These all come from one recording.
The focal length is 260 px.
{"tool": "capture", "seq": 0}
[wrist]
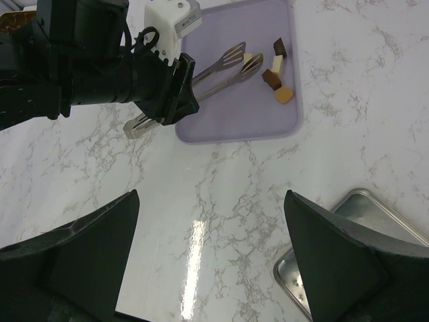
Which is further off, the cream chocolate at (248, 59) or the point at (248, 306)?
cream chocolate at (248, 59)
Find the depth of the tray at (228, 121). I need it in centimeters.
47.2
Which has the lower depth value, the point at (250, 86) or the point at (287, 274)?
point at (287, 274)
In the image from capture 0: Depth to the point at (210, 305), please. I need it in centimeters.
39.4
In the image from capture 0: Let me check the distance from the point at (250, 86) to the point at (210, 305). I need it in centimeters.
37.4
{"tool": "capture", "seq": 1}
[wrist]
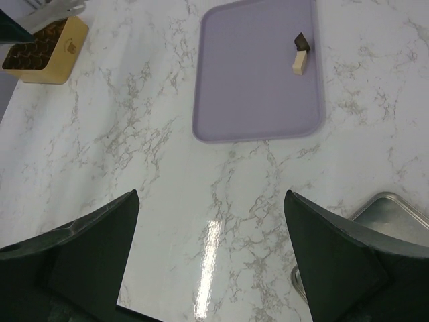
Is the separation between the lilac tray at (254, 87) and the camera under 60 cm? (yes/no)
Yes.
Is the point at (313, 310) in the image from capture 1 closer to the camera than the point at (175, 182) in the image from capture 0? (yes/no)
Yes.
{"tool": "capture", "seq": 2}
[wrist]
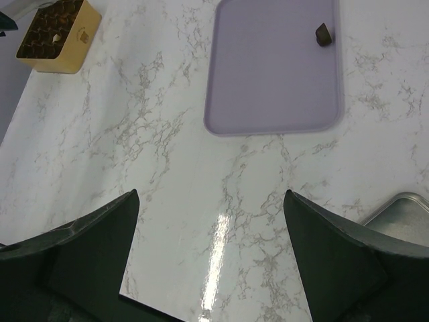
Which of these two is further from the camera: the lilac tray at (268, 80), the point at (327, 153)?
lilac tray at (268, 80)
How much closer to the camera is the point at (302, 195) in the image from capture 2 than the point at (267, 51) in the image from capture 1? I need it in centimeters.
10.2
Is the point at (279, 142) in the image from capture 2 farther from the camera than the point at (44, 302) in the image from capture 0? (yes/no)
Yes.
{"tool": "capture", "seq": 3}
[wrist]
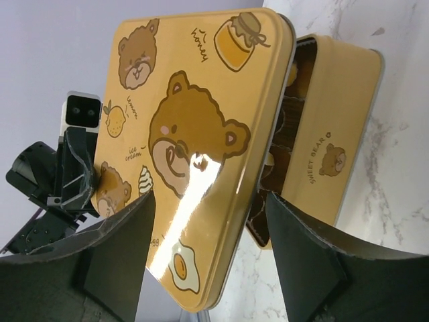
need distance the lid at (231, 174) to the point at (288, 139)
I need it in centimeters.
11.8
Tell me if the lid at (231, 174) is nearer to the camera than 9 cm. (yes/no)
No.
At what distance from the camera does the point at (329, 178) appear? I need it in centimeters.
21.0
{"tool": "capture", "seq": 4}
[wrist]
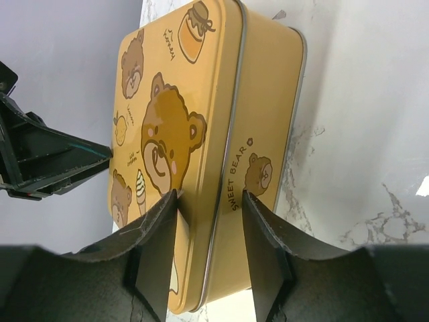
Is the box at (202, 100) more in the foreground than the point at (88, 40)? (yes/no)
Yes.
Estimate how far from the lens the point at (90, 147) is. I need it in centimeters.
26.2
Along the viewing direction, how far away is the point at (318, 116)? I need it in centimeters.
14.6
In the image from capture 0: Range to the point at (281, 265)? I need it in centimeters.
37.8
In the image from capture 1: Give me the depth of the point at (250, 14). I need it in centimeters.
52.4
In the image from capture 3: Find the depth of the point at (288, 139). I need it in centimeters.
23.2
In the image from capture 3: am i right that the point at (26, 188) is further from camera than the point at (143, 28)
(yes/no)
Yes.
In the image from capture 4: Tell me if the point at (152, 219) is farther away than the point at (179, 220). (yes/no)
No.
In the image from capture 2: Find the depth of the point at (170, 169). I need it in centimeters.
47.7
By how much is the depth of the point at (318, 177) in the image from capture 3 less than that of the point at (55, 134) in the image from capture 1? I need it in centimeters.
40.9
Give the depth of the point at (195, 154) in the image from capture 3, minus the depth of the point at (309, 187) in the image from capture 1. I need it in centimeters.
-24.2
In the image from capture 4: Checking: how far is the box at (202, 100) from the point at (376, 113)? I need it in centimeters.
8.2
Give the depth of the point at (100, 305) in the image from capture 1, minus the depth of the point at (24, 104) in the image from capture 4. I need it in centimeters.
-30.1
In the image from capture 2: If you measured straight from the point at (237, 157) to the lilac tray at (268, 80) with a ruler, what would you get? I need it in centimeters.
14.4
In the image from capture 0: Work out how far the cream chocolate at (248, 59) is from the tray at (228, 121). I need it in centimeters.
12.2
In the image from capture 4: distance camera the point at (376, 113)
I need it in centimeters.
12.1
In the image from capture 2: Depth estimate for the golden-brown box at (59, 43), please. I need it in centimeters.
64.0
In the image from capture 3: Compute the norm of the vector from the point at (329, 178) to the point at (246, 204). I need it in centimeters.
10.6
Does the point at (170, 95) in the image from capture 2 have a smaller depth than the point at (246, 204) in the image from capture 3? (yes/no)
No.
